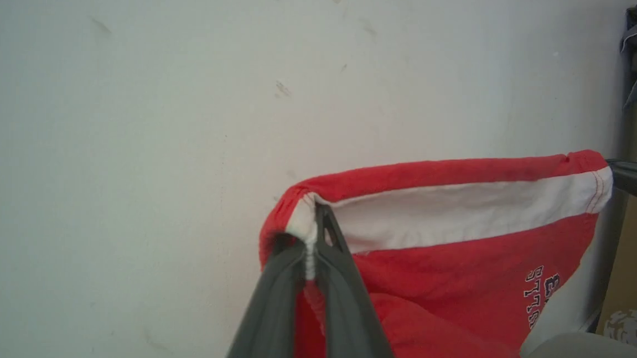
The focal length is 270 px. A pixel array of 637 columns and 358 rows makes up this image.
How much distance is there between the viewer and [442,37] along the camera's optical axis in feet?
0.99

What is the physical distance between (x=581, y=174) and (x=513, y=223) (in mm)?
89

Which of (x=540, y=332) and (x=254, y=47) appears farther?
(x=540, y=332)

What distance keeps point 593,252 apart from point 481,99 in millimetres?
576

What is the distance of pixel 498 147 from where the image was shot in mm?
374

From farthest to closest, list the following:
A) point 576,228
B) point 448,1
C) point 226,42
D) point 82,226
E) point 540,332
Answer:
point 540,332, point 448,1, point 576,228, point 226,42, point 82,226

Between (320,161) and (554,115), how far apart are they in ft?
1.49

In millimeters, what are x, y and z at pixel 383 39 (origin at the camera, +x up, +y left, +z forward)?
(138, -64, 263)

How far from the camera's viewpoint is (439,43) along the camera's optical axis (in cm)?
30.0

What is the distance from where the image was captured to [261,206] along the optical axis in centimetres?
22.5

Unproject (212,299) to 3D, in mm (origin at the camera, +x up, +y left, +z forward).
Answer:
(-96, 84, 217)

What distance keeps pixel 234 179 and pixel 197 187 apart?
2.7cm

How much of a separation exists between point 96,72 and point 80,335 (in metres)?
0.17

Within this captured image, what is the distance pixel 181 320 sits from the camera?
0.21 metres

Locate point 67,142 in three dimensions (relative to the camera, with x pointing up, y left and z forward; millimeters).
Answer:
(22, 154, 161)

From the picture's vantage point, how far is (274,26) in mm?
212

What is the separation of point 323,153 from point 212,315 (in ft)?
0.53

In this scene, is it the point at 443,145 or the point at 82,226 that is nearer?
the point at 82,226

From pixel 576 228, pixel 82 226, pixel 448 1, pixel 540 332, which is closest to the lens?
pixel 82 226

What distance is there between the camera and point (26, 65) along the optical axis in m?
0.15

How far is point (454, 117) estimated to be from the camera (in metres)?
0.32

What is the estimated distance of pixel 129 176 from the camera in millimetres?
179

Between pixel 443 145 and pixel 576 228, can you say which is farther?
pixel 443 145
